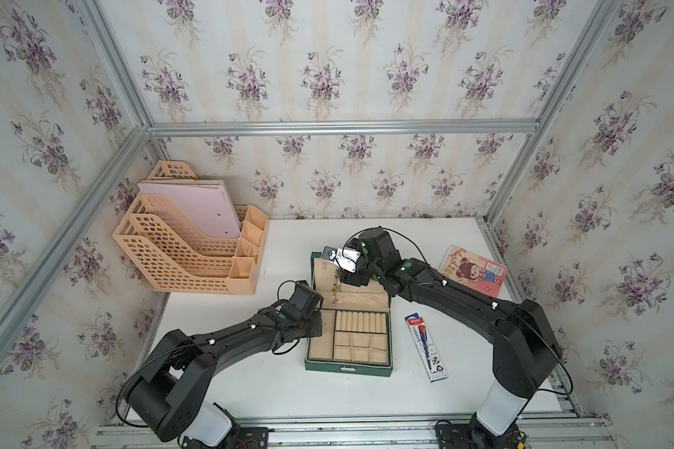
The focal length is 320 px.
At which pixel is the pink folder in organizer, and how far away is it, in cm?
(211, 213), 97.0 cm
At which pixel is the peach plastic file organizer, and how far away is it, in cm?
(158, 240), 95.9 cm
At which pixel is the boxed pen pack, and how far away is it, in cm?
(435, 370), 84.8 cm
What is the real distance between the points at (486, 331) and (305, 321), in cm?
40.6
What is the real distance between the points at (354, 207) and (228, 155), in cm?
49.8
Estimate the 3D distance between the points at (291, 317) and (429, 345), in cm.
43.3
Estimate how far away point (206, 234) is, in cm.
104.1
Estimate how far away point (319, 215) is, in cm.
126.1
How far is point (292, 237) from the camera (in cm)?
118.7
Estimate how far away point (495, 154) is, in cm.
106.8
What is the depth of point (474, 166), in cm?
111.4
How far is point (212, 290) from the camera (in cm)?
99.6
